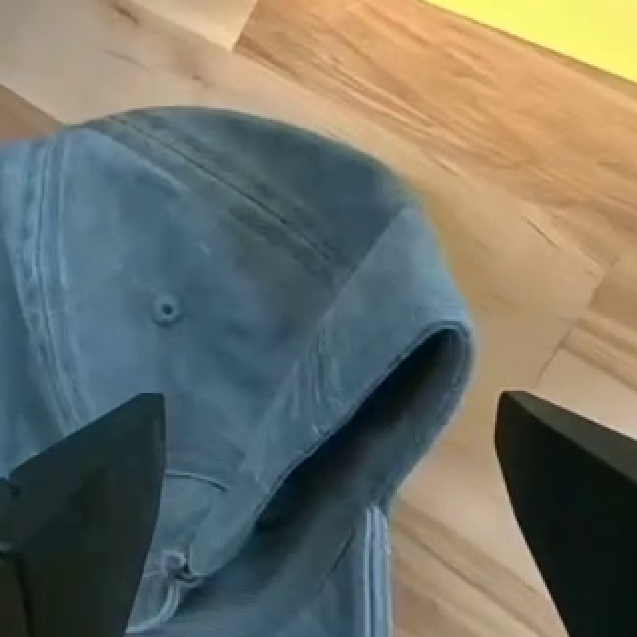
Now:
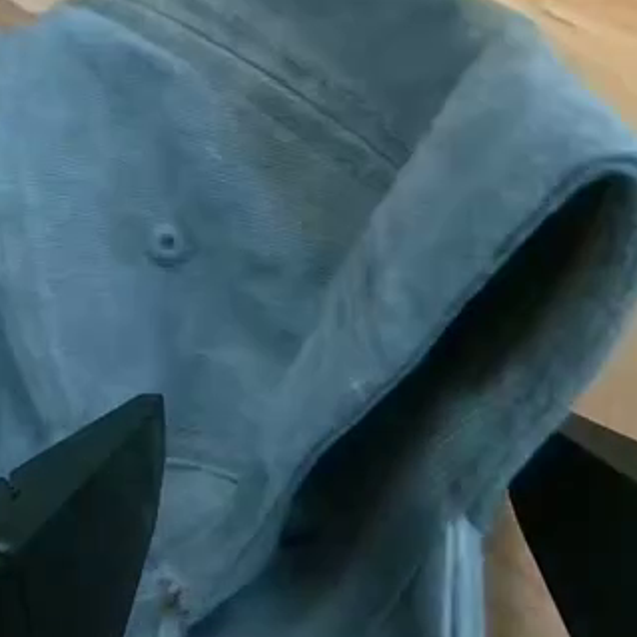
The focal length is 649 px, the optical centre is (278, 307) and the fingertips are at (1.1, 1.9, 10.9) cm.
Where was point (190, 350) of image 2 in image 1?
[182, 389]
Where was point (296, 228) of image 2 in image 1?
[263, 304]
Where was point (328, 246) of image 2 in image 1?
[287, 317]
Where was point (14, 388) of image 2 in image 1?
[34, 415]
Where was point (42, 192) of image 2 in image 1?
[72, 272]
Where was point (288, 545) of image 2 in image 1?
[259, 531]
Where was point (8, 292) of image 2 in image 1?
[48, 350]
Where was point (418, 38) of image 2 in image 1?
[351, 183]
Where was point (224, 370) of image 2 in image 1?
[209, 405]
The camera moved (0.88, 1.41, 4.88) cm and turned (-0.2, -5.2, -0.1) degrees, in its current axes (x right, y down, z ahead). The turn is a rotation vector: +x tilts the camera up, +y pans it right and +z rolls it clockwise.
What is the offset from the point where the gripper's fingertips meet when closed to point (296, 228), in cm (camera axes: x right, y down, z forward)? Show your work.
Match in image 1: (263, 304)
Lens distortion: small
With the camera's turn undone = (263, 304) rotated by (0.2, 5.2, 0.1) degrees = (322, 302)
Disparity in y = 302 − 228 = 74 px
Pixels from centre = 302 − 307 = -5 px
Depth = (focal length × move down − pixels from centre × move ahead) ÷ disparity = (649 × 1.41 − (-5) × 4.88) ÷ 74 = (915.09 − (-24.4)) ÷ 74 = 939.49 ÷ 74 = 12.7 cm
Right of the camera = (x − centre x) × depth ÷ focal length = (296 − 278) × 12.7 ÷ 649 = 0.4 cm
Down from the camera = (y − centre y) × depth ÷ focal length = (228 − 307) × 12.7 ÷ 649 = -1.5 cm
From the fingertips = (right, down, depth) − fingertips = (0.4, -1.5, 12.7) − (1.1, 1.9, 10.9) = (-0.7, -3.4, 1.8) cm
Would the fingertips close on that exact spot? no
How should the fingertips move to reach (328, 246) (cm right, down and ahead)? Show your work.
Match in image 1: (287, 317)
Lens distortion: small
With the camera's turn undone = (287, 317) rotated by (0.2, 5.2, 0.1) degrees = (346, 315)
Disparity in y = 315 − 246 = 69 px
Pixels from centre = 315 − 307 = 8 px
Depth = (focal length × move down − pixels from centre × move ahead) ÷ disparity = (649 × 1.41 − 8 × 4.88) ÷ 69 = (915.09 − 39.04) ÷ 69 = 876.05 ÷ 69 = 12.7 cm
Right of the camera = (x − centre x) × depth ÷ focal length = (328 − 278) × 12.7 ÷ 649 = 1.0 cm
Down from the camera = (y − centre y) × depth ÷ focal length = (246 − 307) × 12.7 ÷ 649 = -1.2 cm
From the fingertips = (right, down, depth) − fingertips = (1.0, -1.2, 12.7) − (1.1, 1.9, 10.9) = (-0.1, -3.1, 1.8) cm
Would the fingertips close on that exact spot? no
